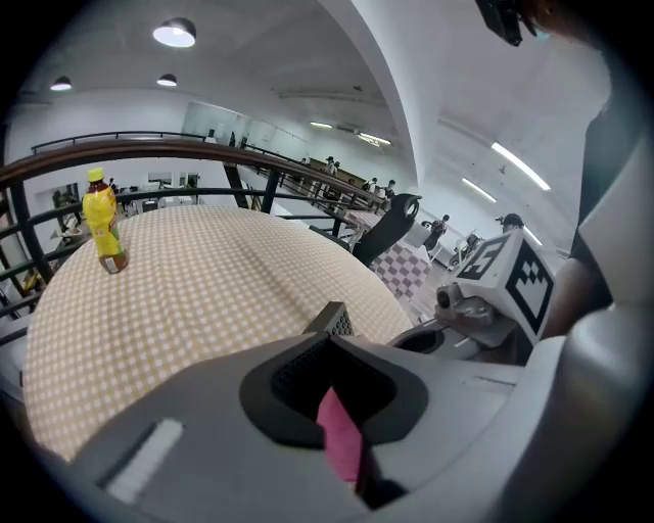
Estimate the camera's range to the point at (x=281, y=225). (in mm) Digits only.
686

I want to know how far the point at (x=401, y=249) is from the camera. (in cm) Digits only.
150.5

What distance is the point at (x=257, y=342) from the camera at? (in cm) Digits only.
25.0

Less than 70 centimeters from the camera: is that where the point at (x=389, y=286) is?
Nope

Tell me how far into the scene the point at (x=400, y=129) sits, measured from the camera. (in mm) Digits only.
2058

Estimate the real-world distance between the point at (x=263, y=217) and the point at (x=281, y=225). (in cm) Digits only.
10.3

